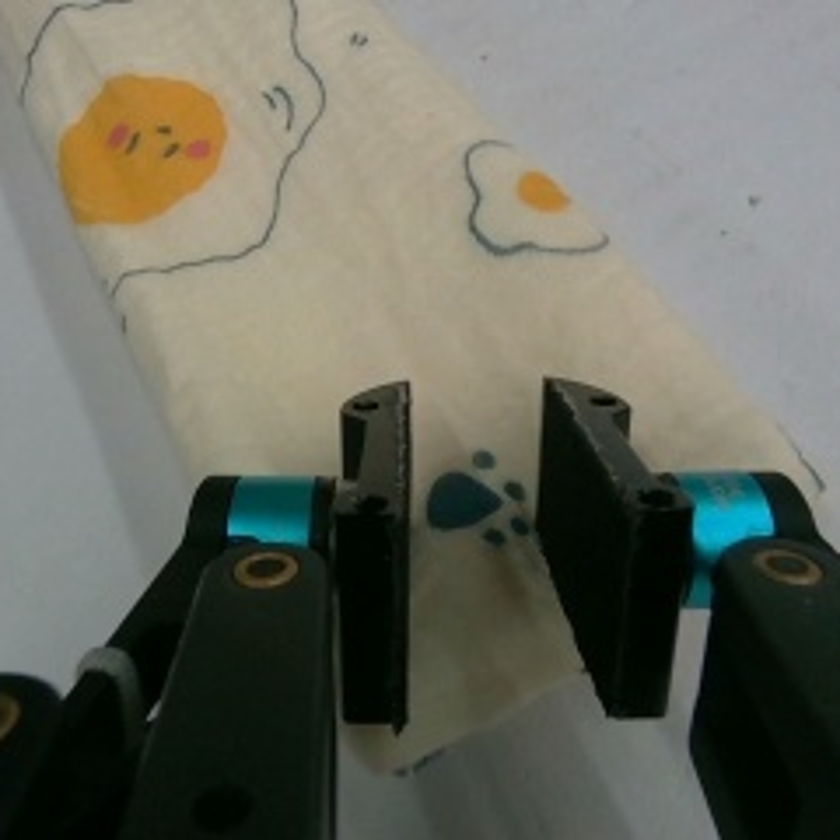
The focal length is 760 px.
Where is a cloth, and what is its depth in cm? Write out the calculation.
Location: (341, 250)
Opposite edges: (166, 405), (543, 176)
Size in pixels = √((543 - 166)² + (405 - 176)²) = 441 px
Real size ≈ 8.0 cm
Depth = focal length · real size / size in pixels = 760 · 8.0 / 441 = 13.8 cm
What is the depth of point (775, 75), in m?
0.15
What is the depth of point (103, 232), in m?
0.16
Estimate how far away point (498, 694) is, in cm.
9.8
